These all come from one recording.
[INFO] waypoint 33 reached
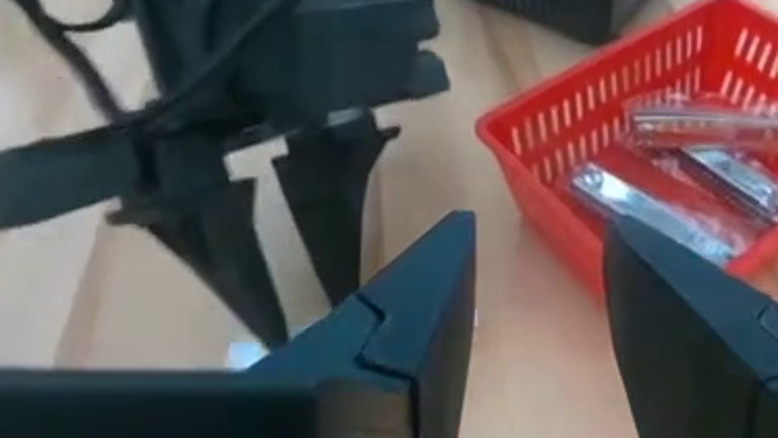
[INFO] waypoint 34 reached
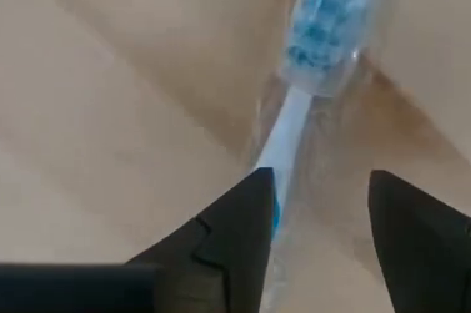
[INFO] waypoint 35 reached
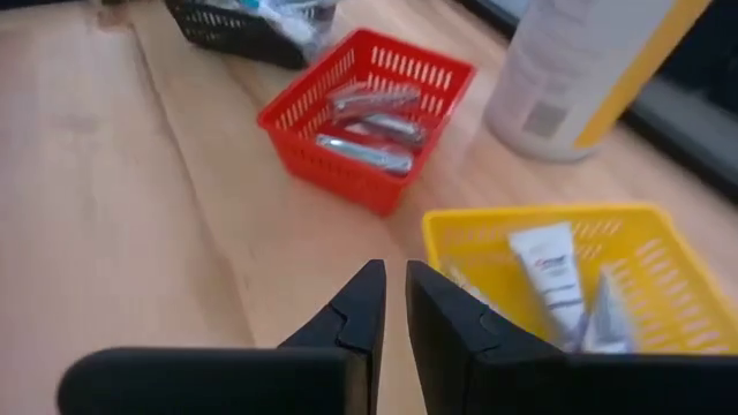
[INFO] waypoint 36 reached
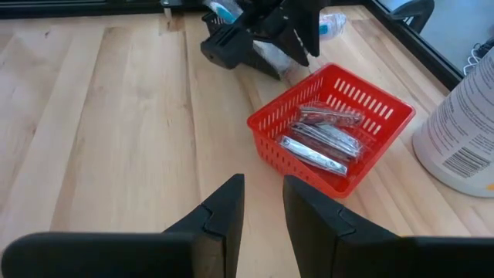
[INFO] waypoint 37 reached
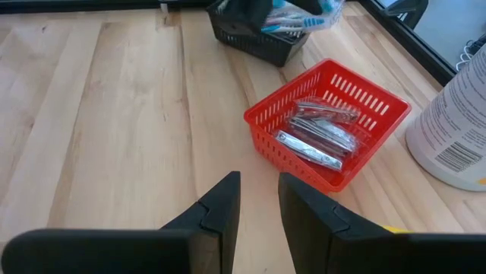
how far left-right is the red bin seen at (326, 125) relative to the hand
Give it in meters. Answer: right: 0.092 m
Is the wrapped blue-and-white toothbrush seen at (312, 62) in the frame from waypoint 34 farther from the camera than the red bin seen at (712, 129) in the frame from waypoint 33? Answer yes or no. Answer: no
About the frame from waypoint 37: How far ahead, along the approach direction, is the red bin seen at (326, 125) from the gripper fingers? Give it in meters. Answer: 0.187 m
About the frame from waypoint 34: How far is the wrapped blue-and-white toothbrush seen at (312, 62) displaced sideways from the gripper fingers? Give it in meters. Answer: left: 0.005 m
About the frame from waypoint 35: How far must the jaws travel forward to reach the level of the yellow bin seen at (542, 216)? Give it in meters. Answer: 0.108 m
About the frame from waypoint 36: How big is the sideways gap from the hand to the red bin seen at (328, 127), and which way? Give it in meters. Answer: right: 0.088 m
